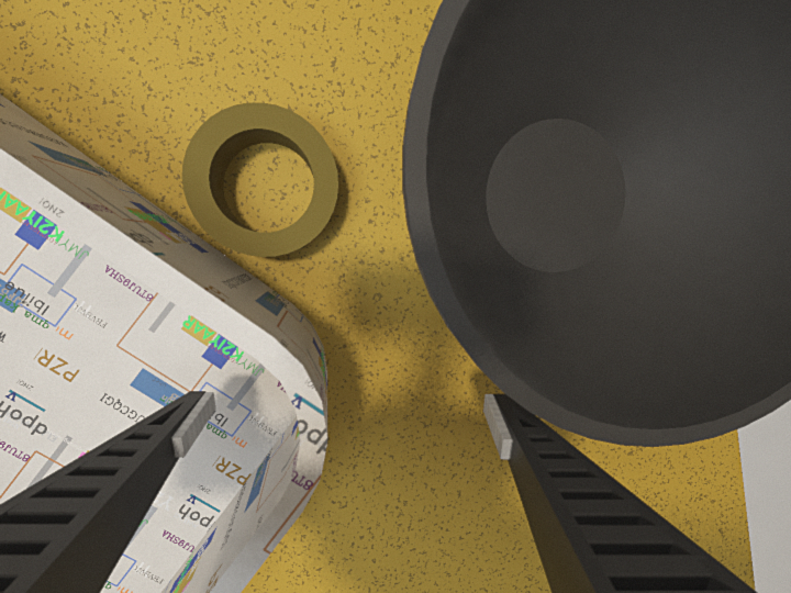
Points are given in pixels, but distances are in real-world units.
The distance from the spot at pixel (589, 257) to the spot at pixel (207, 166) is 145 millimeters.
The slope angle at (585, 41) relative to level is 52°.
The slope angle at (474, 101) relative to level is 52°.
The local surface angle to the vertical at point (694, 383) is 16°.
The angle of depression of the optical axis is 79°.
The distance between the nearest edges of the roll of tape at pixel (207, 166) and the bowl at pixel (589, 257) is 28 millimeters.
